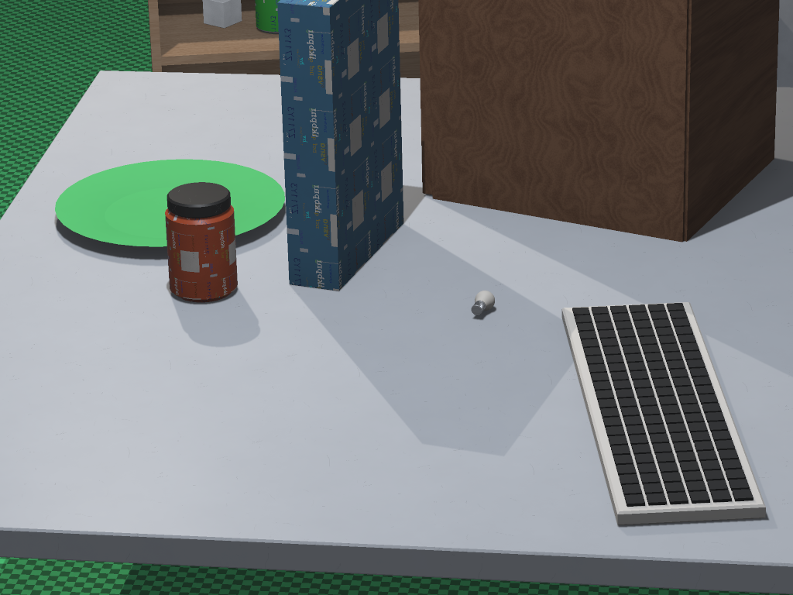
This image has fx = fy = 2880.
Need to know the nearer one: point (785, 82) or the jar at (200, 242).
The jar at (200, 242) sits closer.

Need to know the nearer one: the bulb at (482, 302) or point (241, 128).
The bulb at (482, 302) sits closer.

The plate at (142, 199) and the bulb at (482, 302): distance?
They're about 0.49 m apart.

